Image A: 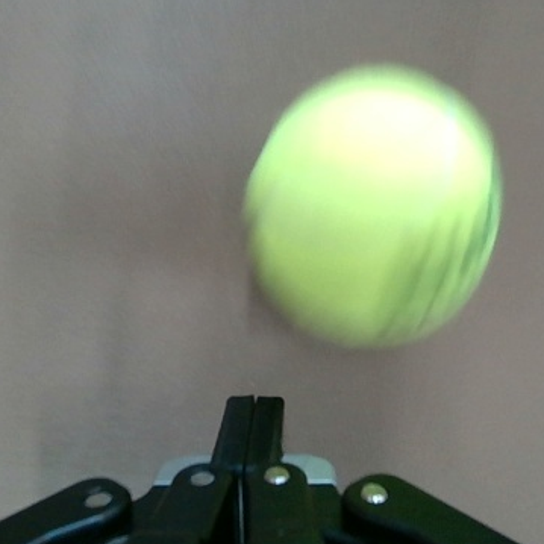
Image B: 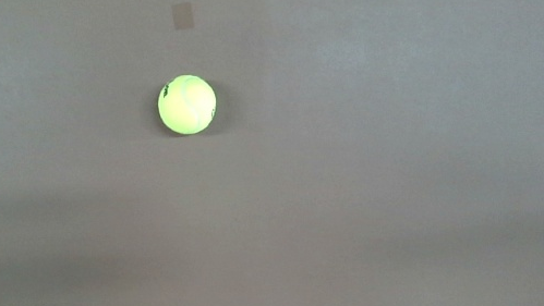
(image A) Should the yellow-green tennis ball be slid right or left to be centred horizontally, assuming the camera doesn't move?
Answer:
left
